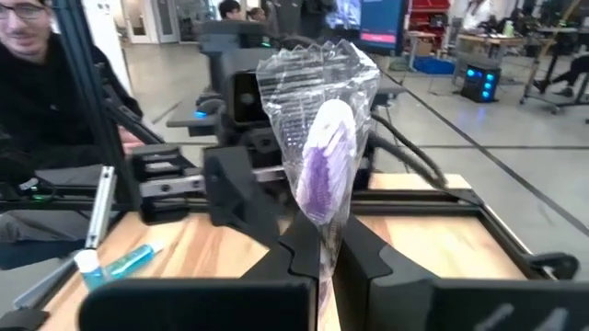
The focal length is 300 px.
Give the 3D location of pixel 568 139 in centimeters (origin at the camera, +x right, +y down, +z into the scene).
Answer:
(283.2, -27.6, 305.4)

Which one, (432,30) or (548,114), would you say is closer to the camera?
(548,114)

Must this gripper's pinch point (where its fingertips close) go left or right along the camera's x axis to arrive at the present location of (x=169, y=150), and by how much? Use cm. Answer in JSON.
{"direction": "left", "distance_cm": 9.5}

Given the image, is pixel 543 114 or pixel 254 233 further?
pixel 543 114

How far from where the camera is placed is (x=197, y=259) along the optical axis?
0.50 meters

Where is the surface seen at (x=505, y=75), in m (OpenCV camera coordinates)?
(3.244, -1.386, 4.535)

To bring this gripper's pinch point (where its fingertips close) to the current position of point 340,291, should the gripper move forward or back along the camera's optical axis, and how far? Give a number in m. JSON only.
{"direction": "back", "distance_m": 0.028}

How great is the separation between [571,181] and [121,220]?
3.11m

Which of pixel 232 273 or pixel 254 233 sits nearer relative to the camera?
pixel 254 233

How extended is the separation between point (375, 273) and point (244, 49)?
0.750 ft

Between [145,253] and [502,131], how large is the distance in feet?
12.38

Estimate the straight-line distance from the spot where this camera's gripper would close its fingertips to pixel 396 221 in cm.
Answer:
52.7

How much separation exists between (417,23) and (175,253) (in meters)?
5.97

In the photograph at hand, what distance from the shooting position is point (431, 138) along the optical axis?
10.193 ft

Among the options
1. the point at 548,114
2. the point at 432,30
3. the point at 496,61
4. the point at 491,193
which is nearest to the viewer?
the point at 491,193

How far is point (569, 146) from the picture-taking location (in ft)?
9.54

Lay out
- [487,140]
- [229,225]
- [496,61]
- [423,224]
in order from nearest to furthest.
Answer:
[229,225], [423,224], [487,140], [496,61]

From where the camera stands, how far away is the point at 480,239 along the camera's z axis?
1.778 feet

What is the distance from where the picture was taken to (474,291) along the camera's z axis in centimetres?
3.5

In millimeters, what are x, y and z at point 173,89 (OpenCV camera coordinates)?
(-1471, -927, 3600)

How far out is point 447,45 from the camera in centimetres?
495.3

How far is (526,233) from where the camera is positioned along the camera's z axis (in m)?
1.81

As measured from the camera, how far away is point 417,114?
3754 mm

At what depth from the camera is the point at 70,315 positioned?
16.11 inches

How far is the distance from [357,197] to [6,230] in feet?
3.67

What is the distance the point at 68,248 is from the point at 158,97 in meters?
2.79

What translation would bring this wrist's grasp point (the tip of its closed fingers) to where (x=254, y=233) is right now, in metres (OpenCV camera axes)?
(-0.035, 0.024, 0.075)
